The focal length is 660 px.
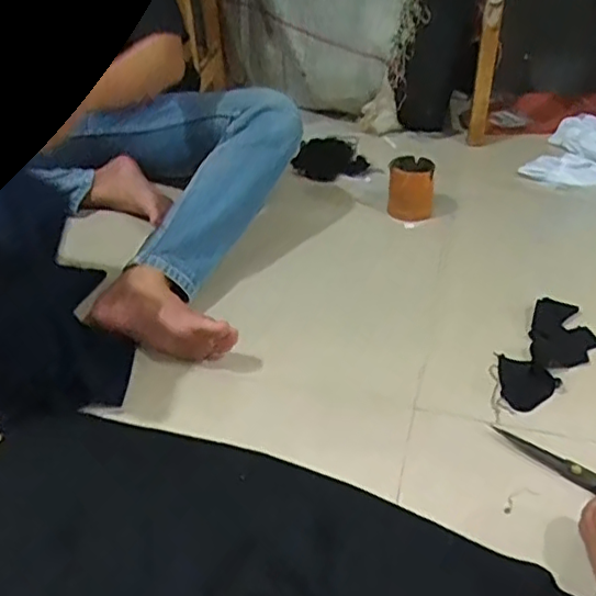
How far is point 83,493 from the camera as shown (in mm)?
719

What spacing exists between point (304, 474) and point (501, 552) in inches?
8.51

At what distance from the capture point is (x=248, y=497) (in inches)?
27.67

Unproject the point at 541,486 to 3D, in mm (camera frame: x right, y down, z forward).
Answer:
(264, 205, 714)

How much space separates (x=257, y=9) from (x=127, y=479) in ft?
3.60

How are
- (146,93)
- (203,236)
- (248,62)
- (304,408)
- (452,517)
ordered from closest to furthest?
1. (452,517)
2. (304,408)
3. (203,236)
4. (146,93)
5. (248,62)

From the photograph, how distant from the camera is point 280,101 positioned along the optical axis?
3.314 feet

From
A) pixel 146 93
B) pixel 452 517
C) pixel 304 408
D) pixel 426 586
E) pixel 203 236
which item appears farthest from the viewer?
pixel 146 93

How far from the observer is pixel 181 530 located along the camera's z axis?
0.68m

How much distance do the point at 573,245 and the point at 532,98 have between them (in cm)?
49.7

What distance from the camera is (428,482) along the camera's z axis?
0.71 meters

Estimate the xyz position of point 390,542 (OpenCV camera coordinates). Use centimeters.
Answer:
(9.1, 24.0, 65.3)

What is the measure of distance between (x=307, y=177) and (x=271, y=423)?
0.61 meters

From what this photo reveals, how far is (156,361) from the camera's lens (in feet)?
2.86

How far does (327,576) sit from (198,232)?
19.89 inches

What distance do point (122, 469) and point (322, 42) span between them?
96.4 centimetres

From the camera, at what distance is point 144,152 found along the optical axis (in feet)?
3.92

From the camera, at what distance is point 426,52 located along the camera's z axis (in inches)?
56.37

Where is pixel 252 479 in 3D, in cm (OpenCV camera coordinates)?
(-4.8, 19.5, 72.2)

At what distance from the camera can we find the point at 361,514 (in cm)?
69.0

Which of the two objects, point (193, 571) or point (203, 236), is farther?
point (203, 236)

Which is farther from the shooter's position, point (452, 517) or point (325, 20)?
point (325, 20)
